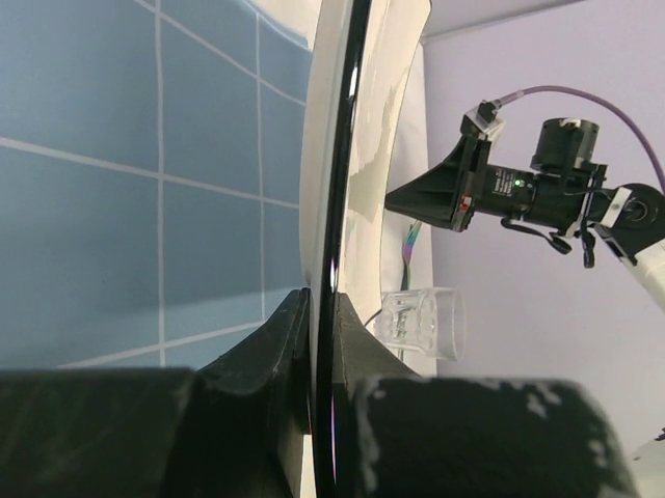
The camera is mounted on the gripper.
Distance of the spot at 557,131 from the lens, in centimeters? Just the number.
43.1
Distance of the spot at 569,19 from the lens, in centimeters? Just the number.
68.6
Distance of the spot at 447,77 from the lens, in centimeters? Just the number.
78.3
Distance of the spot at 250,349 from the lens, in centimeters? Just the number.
8.9
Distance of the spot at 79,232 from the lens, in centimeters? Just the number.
16.1
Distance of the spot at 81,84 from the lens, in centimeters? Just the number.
16.4
